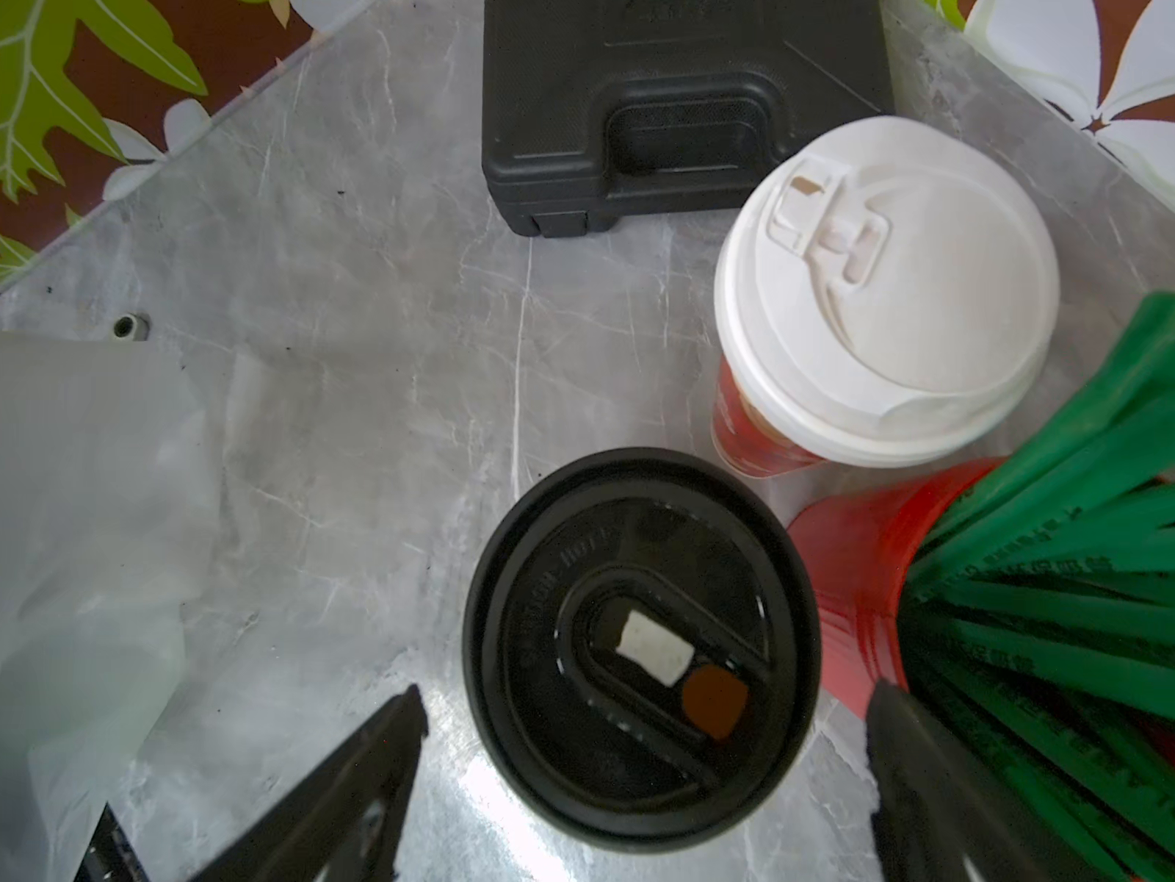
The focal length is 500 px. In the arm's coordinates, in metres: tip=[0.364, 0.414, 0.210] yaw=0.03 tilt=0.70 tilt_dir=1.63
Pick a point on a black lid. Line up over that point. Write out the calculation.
Black lid: at (642, 650)
Going straight down, the gripper lands at: (638, 700)
Offset right in the picture ~ 0.000 m
Offset up in the picture ~ 0.010 m
Picture right, in the arm's axes = (cos(yaw), sin(yaw)) = (cos(0.03), sin(0.03)) = (1.000, 0.030)
Picture up, in the arm's axes = (-sin(yaw), cos(yaw)) = (-0.030, 1.000)
Move = offset right * picture right + offset up * picture up = 0.000 * (1.000, 0.030) + 0.010 * (-0.030, 1.000) = (0.000, 0.010) m
Goal = tip + move = (0.364, 0.414) + (0.000, 0.010) = (0.364, 0.424) m
Length of the move = sqrt(0.000**2 + 0.010**2) = 0.010 m
Lined up before moving (within 0.02 m)? 0.010 < 0.02, so yes
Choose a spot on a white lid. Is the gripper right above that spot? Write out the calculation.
White lid: at (886, 289)
Going straight down, the gripper lands at: (638, 700)
Offset right in the picture ~ 0.064 m
Offset up in the picture ~ 0.092 m
Picture right, in the arm's axes = (cos(yaw), sin(yaw)) = (cos(0.03), sin(0.03)) = (1.000, 0.030)
Picture up, in the arm's axes = (-sin(yaw), cos(yaw)) = (-0.030, 1.000)
Move = offset right * picture right + offset up * picture up = 0.064 * (1.000, 0.030) + 0.092 * (-0.030, 1.000) = (0.061, 0.094) m
Goal = tip + move = (0.364, 0.414) + (0.061, 0.094) = (0.425, 0.508) m
Length of the move = sqrt(0.061**2 + 0.094**2) = 0.112 m
Lined up (within 0.02 m)? 0.112 >= 0.02, so no
